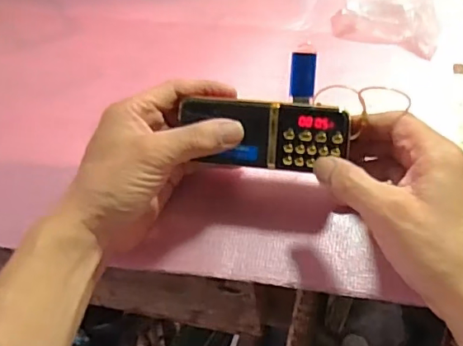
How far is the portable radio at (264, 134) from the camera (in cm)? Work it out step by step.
Edge pixels: (177, 125), (350, 141)
True span ~ 12.0 cm
Span in pixels = sqrt((350 - 177)**2 + (141 - 125)**2) = 174 px
Focal length ~ 520 px
Depth = focal length * true span / span in pixels = 520 * 12.0 / 174 = 35.9 cm
